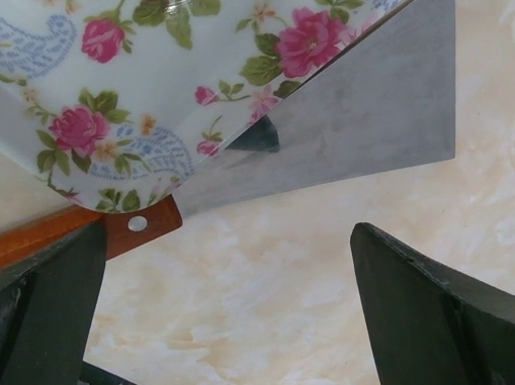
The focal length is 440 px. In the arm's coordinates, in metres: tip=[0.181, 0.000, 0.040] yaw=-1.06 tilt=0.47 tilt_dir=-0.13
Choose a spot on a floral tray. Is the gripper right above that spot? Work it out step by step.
Floral tray: at (106, 50)
Where the gripper would land: (207, 187)
Error right in the image ≈ -0.031 m
Error up in the image ≈ 0.057 m
Image right, in the arm's axes = (cos(yaw), sin(yaw)) = (cos(-1.06), sin(-1.06)) = (0.489, -0.872)
Image up, in the arm's axes = (-sin(yaw), cos(yaw)) = (0.872, 0.489)
Move = error right × image right + error up × image up = -0.031 × (0.489, -0.872) + 0.057 × (0.872, 0.489) = (0.035, 0.055) m
New position = tip + move = (0.181, 0.000) + (0.035, 0.055) = (0.216, 0.055) m
Distance to move = √(0.035² + 0.055²) = 0.065 m
Lined up (within 0.02 m)? 0.065 ≥ 0.02, so no
